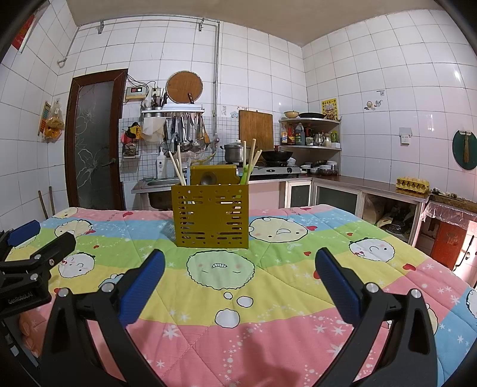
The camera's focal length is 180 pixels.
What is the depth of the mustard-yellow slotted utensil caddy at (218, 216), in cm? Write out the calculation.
Actual span ≈ 15.0 cm
Endpoints: (173, 216), (248, 216)
Apparent span = 248 - 173 = 75 px
Distance = focal length · actual span / apparent span = 180 · 15.0 / 75 = 36.0 cm
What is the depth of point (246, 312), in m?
0.19
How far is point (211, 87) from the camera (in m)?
1.64
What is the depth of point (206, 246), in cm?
36.1
